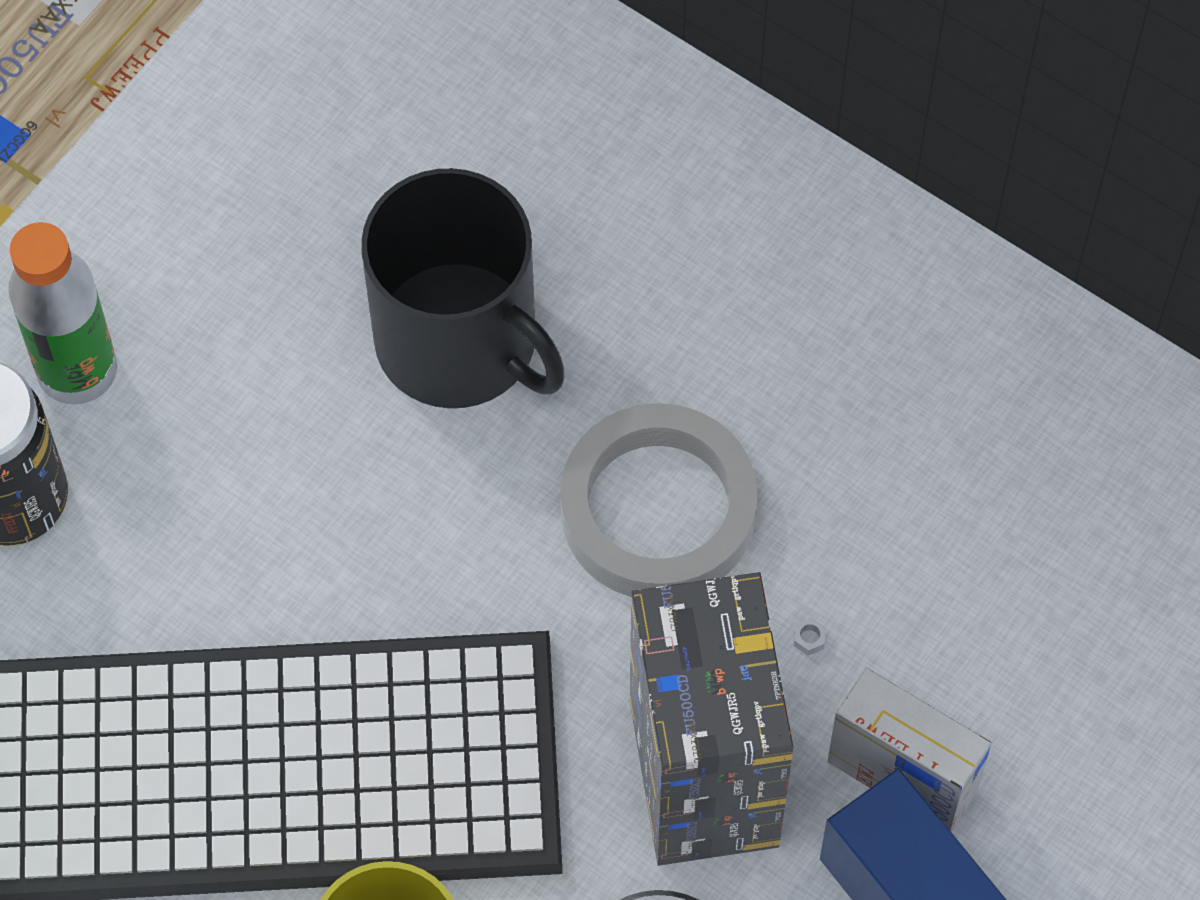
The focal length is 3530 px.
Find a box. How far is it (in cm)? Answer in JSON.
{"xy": [709, 718], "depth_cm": 167.8}
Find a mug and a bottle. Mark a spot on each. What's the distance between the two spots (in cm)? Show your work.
Mug: pixel (454, 269), depth ≈ 194.8 cm
Bottle: pixel (60, 316), depth ≈ 182.7 cm
Gap across the image ≈ 20.1 cm
Depth gap = 194.8 − 182.7 = 12.1 cm
Total distance = √(gap across the image² + depth gap²) = √(20.1² + 12.1²) = 23.5 cm
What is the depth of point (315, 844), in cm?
179.8
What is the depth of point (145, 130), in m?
1.99
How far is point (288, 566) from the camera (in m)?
1.88
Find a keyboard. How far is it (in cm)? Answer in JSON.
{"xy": [277, 766], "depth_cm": 181.5}
